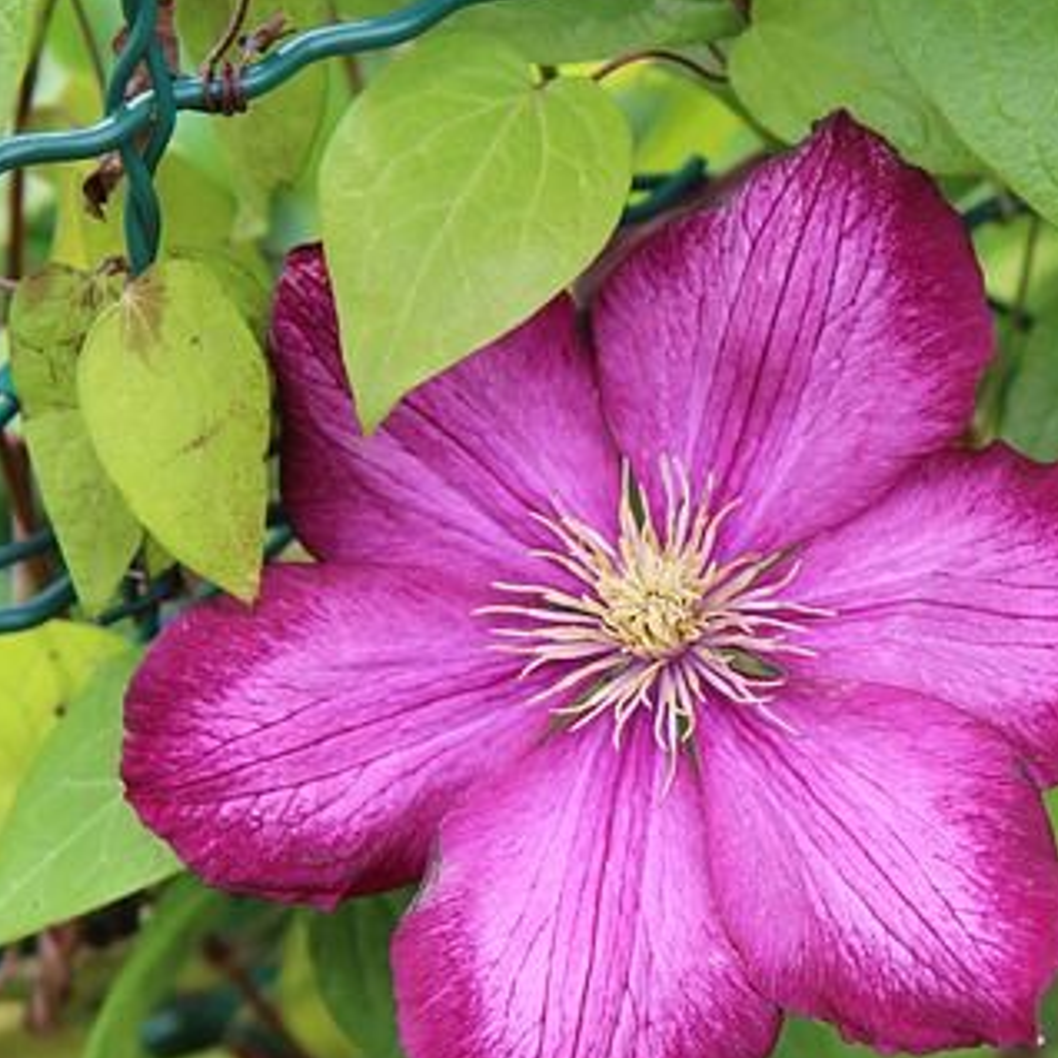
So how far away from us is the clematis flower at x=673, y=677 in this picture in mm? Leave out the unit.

448

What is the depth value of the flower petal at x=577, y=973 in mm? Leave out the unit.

426

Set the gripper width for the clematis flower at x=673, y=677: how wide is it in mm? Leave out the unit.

123

